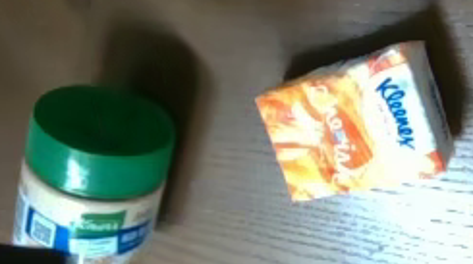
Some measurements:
Q: Estimate the physical length of the orange packet @ (352,118) from the picture. (Unit: cm)
A: About 7.5 cm.
